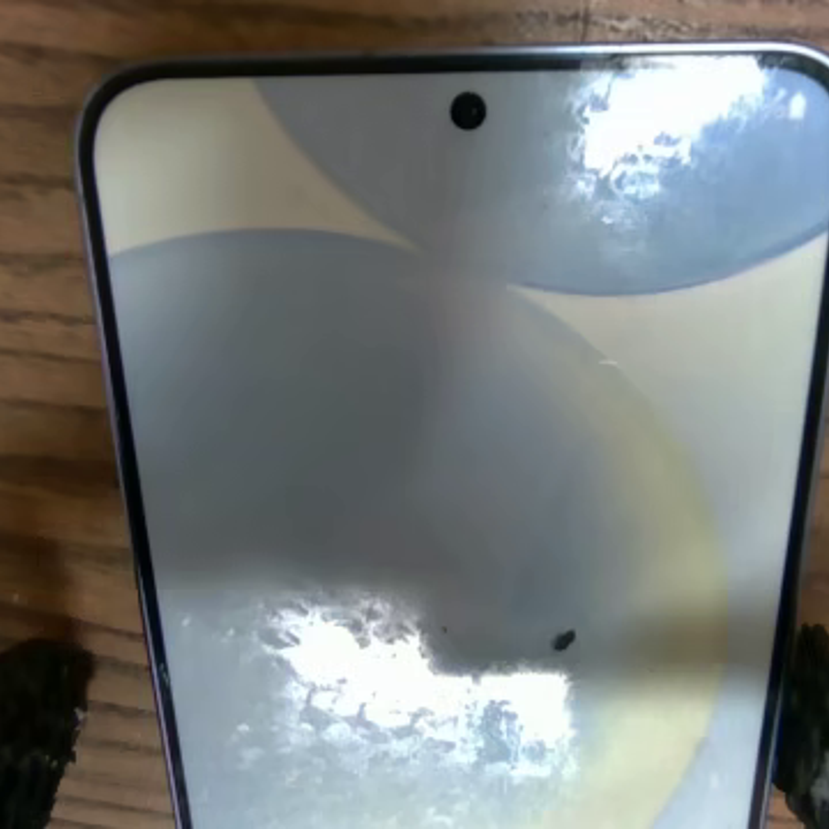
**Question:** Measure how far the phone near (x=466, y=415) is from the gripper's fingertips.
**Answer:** 0.038 metres

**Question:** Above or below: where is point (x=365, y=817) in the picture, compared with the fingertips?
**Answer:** below

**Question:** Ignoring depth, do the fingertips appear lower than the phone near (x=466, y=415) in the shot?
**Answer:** yes

